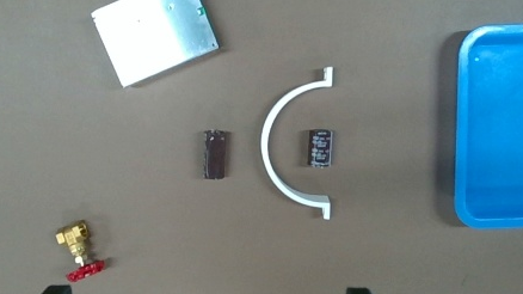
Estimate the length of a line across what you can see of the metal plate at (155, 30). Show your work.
Real size ≈ 13.1 cm
Opposite edges: (106, 50), (204, 9)
Size in the image = √((204 - 106)² + (50 - 9)²) = 106 px
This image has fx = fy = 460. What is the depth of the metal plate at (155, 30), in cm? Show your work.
Depth = focal length · real size / size in the image = 460 · 13.1 / 106 = 56.8 cm
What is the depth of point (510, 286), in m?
0.653
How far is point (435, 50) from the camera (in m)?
0.608
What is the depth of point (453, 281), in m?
0.652
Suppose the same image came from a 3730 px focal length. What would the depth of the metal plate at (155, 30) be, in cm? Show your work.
Depth = focal length · real size / size in the image = 3730 · 13.1 / 106 = 461.0 cm
